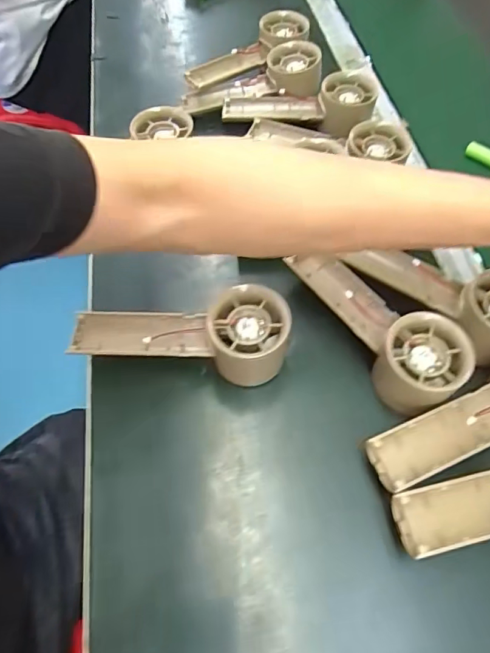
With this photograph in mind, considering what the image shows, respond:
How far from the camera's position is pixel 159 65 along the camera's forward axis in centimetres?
57.8

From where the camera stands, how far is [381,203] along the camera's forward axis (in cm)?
26.6

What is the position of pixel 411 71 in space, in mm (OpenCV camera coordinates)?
(259, -401, 691)

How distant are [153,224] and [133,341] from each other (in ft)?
0.41

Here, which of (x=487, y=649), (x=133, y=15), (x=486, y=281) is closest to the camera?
(x=487, y=649)

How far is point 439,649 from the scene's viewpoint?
294mm

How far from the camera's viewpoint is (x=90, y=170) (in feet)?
0.73

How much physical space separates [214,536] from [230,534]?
0.034ft

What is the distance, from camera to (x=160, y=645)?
0.984 feet

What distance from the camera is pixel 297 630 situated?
300 mm

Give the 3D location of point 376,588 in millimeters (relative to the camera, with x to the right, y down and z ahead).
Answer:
(79, 151, 308)

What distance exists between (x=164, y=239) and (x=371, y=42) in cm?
61.4

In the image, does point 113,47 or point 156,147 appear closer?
point 156,147

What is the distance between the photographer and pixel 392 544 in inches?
12.50

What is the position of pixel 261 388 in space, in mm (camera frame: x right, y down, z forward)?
(13, 41, 371)

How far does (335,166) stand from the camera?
26.8 cm

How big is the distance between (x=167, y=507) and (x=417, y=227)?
23.6 centimetres

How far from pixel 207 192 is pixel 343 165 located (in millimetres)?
82

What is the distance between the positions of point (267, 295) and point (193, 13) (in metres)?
0.53

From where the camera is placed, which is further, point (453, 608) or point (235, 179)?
point (453, 608)

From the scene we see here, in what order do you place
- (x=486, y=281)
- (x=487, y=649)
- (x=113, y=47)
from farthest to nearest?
(x=113, y=47) > (x=486, y=281) > (x=487, y=649)

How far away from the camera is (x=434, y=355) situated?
333 millimetres
